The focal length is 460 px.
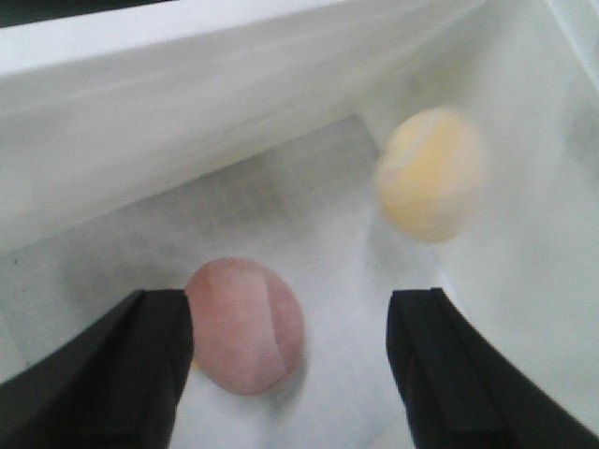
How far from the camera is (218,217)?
14.88 inches

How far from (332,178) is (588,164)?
20.9 cm

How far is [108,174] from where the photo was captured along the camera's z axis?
0.666ft

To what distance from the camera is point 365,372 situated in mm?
391

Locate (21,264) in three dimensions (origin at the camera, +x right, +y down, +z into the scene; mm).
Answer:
(-169, 38, 295)

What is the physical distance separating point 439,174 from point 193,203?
0.190m

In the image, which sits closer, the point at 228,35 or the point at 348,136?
the point at 228,35

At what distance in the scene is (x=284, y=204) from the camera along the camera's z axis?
41.1 centimetres

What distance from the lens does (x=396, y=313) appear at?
107 millimetres

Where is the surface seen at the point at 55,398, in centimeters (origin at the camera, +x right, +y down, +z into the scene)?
(-3.4, 2.9, 6.9)

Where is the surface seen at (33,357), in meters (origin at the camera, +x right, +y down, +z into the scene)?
(-0.154, 0.093, 0.281)

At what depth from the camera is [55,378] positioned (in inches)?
2.97

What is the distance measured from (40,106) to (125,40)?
3.4 cm

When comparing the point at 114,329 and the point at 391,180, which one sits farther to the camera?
the point at 391,180

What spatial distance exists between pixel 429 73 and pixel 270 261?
20.0 centimetres

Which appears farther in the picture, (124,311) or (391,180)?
(391,180)

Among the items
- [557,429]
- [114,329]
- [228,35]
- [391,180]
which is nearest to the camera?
[557,429]

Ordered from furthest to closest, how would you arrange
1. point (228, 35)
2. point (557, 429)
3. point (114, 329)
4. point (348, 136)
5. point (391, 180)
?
1. point (348, 136)
2. point (391, 180)
3. point (228, 35)
4. point (114, 329)
5. point (557, 429)

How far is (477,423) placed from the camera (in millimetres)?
72

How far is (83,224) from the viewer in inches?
12.60

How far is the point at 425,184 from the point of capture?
289mm

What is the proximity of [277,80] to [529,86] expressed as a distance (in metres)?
0.198

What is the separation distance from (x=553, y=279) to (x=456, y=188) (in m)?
0.119
